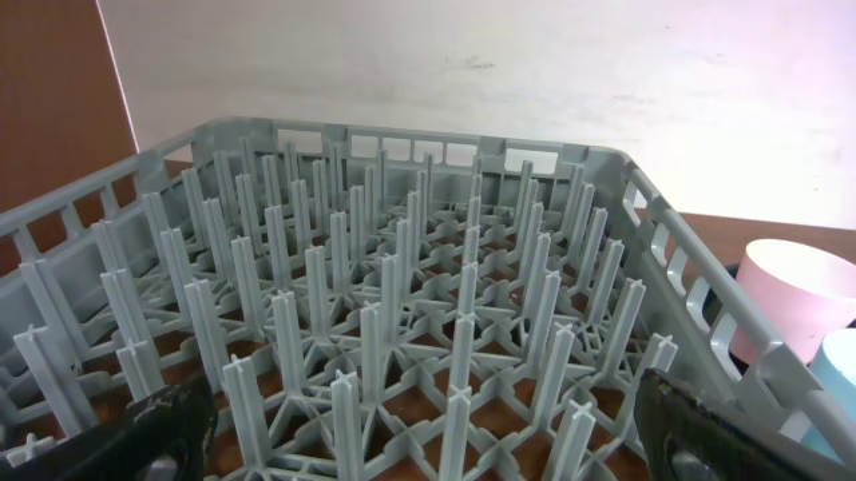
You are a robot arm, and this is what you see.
Q1. When a scanner sweeps this picture from top to bottom, does it reach the light blue cup near [833, 365] later than the pink cup near [783, 285]?
A1. yes

Q2. If the camera were rotated 180 degrees about its viewing axis, would the pink cup near [783, 285] appear to the left of the gripper?
A2. yes

Q3. If the wrist camera were remounted upside down, on which side of the gripper would the light blue cup near [833, 365] show up in its photos, right or left?
A3. left

Q4. To find the light blue cup near [833, 365] in a copy of this photo rotated 180 degrees, should you look on the right or left?
A4. left

Q5. Working up from the photo's lower edge, would the pink cup near [783, 285] be met sooner than the light blue cup near [833, 365]?
A5. no

